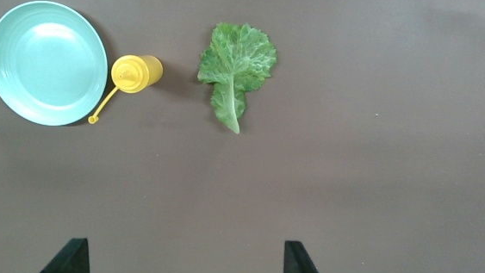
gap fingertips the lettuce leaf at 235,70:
400 millimeters
